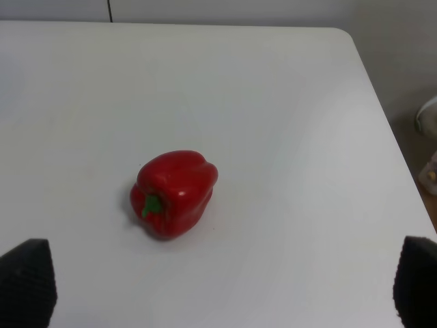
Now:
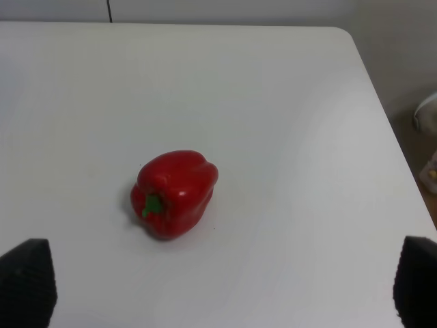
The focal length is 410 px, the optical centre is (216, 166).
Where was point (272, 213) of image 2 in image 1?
[272, 213]
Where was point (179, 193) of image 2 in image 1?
[178, 193]
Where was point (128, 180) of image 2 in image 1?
[127, 180]
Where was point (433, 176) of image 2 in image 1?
[433, 177]
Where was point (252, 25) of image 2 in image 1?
[252, 26]
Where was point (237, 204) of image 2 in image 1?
[236, 205]
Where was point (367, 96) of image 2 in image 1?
[366, 97]
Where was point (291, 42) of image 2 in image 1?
[291, 43]
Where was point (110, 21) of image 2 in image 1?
[111, 21]
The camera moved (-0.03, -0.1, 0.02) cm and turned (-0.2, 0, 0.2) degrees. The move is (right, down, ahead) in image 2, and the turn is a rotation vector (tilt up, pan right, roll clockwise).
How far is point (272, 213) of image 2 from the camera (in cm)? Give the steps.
Match in image 1: (272, 213)
Lens distortion: small
Corrected for the turn = (272, 213) rotated by (0.2, 0, -0.2) degrees = (272, 211)
Disparity in y = 211 - 213 = -2 px, too small to triangulate
Estimated depth: about 44.5 cm
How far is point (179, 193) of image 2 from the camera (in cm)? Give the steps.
Match in image 1: (178, 193)
Lens distortion: small
Corrected for the turn = (178, 193) rotated by (0.2, 0, -0.2) degrees = (178, 192)
Disparity in x = 178 - 179 = -1 px, too small to triangulate
Estimated depth: about 37.7 cm
